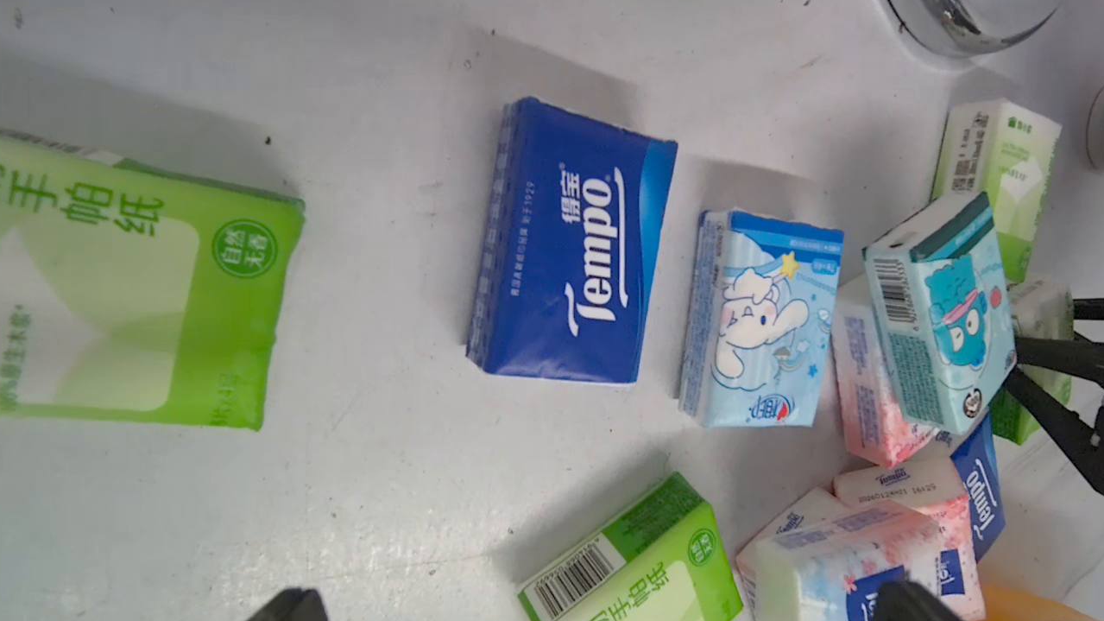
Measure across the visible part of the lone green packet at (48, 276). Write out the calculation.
True size: about 5.1 cm
Opposite edges: (30, 415), (66, 144)
Size in pixels = sqrt((66 - 30)^2 + (415 - 144)^2) = 273 px
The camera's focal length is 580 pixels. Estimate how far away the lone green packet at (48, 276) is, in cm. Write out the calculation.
Depth = focal length * true size / size in pixels = 580 * 5.1 / 273 = 10.8 cm
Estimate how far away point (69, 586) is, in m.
0.15
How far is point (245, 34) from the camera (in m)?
0.15
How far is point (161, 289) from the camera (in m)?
0.12
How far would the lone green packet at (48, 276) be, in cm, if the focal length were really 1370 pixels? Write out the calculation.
Depth = focal length * true size / size in pixels = 1370 * 5.1 / 273 = 25.6 cm
